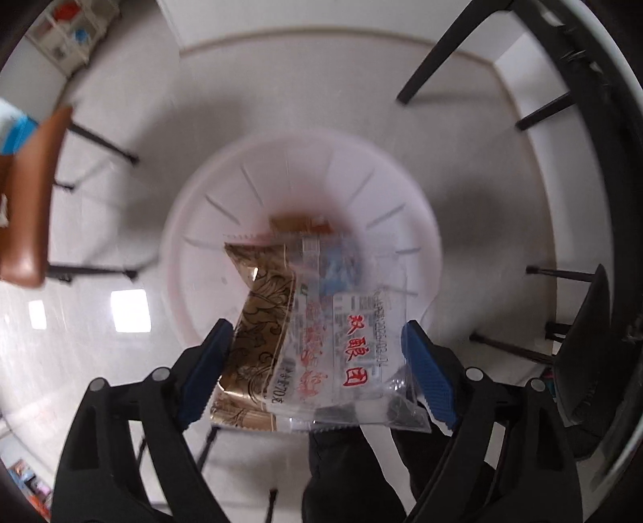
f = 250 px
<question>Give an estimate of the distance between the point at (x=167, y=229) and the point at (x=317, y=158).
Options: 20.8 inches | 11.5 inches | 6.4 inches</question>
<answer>6.4 inches</answer>
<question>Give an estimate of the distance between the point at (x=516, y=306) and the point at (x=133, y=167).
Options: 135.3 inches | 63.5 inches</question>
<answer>63.5 inches</answer>
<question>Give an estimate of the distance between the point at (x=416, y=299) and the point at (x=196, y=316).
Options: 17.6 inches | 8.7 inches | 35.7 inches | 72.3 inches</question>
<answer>8.7 inches</answer>
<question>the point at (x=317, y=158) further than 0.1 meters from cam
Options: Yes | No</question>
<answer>Yes</answer>
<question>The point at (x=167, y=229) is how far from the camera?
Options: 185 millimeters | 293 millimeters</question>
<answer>185 millimeters</answer>
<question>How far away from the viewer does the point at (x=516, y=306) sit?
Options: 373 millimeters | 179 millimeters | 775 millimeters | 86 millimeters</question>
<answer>775 millimeters</answer>
